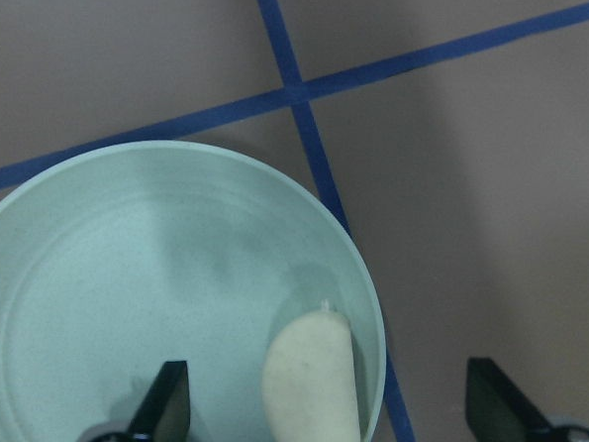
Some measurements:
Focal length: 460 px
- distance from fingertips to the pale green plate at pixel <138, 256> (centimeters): 11
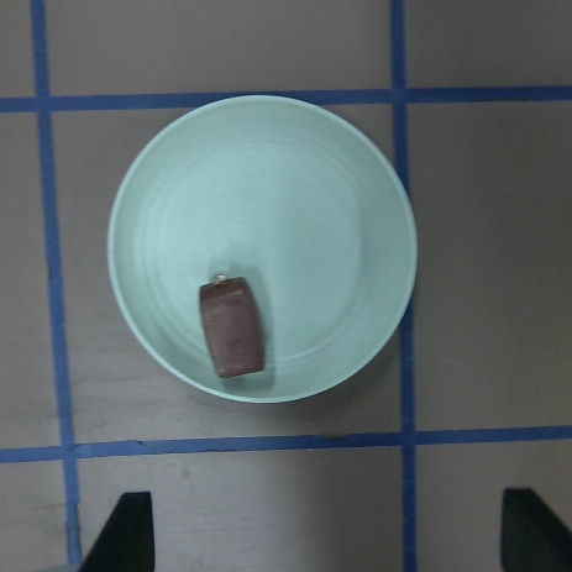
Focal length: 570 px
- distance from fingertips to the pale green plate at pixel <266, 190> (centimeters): 27
